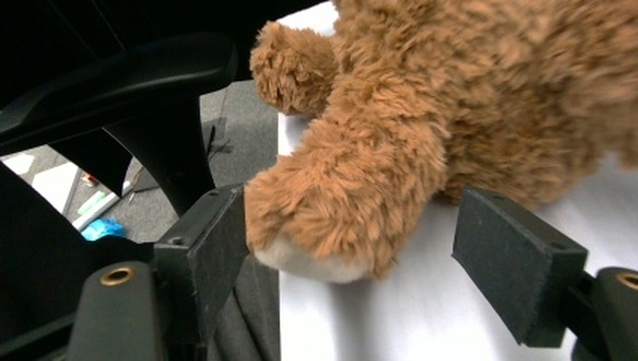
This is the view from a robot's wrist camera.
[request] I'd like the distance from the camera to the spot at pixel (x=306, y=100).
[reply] 204 mm
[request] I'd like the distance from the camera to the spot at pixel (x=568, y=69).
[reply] 109 mm
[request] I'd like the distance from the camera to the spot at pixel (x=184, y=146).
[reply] 360 mm
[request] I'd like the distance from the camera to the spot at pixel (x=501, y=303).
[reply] 79 mm
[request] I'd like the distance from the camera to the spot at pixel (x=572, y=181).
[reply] 143 mm
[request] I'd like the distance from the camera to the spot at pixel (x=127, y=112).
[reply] 290 mm
